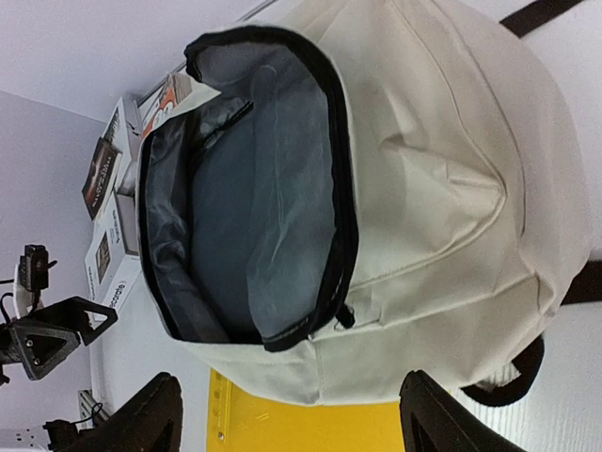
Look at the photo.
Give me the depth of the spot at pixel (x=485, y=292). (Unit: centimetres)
14.6 cm
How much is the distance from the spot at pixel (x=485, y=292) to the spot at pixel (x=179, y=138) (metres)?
0.352 m
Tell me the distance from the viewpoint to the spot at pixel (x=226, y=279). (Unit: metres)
0.319 m
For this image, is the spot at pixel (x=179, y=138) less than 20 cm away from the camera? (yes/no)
no
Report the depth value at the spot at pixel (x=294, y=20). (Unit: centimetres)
34.9 cm
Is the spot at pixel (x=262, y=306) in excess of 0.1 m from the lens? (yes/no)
yes
